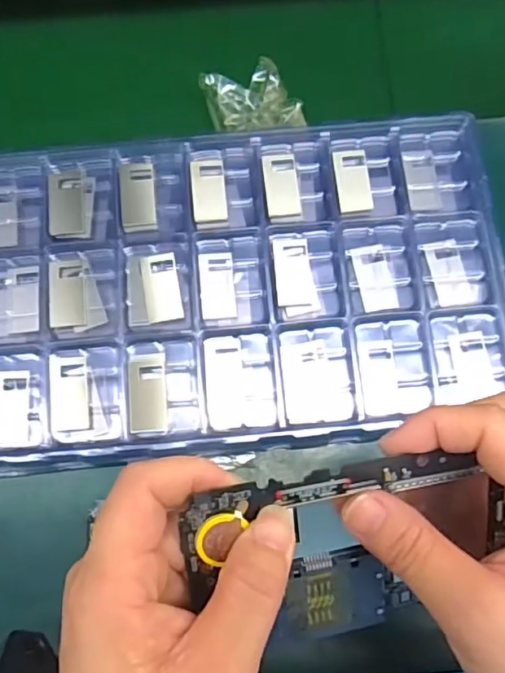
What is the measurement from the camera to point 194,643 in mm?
170

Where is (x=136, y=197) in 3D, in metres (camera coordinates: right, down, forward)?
(-0.076, -0.091, 0.369)

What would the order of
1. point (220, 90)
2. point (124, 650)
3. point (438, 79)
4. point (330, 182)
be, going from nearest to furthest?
1. point (124, 650)
2. point (330, 182)
3. point (220, 90)
4. point (438, 79)

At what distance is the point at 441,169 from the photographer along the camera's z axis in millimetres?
385

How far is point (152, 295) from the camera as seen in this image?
1.160 feet

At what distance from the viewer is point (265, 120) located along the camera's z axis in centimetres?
39.7

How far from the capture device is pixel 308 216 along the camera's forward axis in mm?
373

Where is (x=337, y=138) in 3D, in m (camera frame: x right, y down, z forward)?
(0.057, -0.133, 0.378)

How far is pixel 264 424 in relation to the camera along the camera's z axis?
331mm

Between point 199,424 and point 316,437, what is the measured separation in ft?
0.23

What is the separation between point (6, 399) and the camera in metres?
0.34

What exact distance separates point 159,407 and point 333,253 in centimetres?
14.6

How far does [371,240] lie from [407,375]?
3.58 inches

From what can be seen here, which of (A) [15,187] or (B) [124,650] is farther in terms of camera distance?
(A) [15,187]

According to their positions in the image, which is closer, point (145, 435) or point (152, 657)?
point (152, 657)

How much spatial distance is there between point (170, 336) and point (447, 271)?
0.18 m

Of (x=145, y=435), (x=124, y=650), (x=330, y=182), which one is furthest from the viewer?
(x=330, y=182)

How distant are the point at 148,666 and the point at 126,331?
214 mm

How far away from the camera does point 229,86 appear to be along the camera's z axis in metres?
0.41

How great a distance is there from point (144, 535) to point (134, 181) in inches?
10.27

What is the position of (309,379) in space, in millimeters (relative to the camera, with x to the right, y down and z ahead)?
(35, 26, 339)

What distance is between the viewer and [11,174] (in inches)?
14.96

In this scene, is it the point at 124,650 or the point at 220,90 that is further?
the point at 220,90
